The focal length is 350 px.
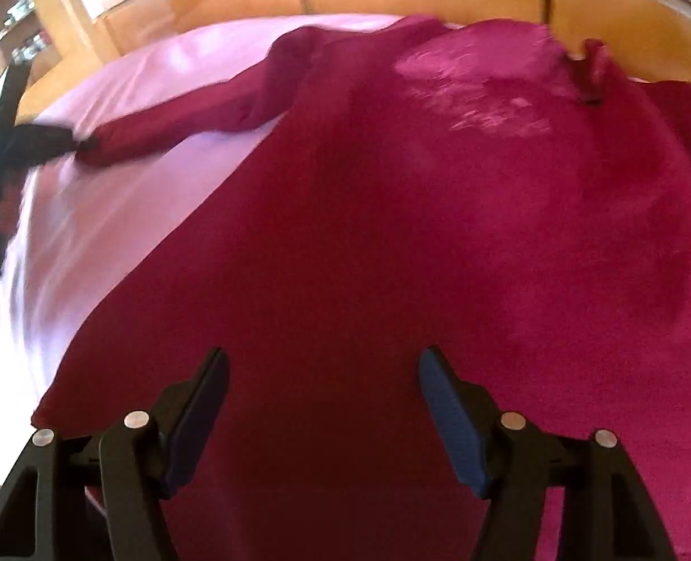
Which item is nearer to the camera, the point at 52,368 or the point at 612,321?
the point at 612,321

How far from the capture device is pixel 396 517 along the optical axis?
85 millimetres

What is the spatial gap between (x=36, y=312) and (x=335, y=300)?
0.646ft

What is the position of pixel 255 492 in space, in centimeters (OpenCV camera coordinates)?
(-2.7, 6.8, 9.2)

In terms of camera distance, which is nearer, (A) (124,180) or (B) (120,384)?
(B) (120,384)

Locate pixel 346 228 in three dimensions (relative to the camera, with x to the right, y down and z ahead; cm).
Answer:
(0.0, -2.2, 14.7)

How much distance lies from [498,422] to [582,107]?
0.783 feet

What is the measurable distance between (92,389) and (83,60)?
7.848ft

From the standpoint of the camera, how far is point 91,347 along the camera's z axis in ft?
0.401

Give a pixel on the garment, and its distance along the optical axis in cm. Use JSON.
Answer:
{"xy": [435, 227], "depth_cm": 14.3}

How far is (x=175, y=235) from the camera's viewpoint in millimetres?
155

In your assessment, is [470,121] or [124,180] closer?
[470,121]

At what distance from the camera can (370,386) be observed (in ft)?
0.362

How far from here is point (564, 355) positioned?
0.348 ft

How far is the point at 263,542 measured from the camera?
0.271ft

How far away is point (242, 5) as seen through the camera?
0.484 metres

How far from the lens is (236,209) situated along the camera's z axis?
0.517 ft

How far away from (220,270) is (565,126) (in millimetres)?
220
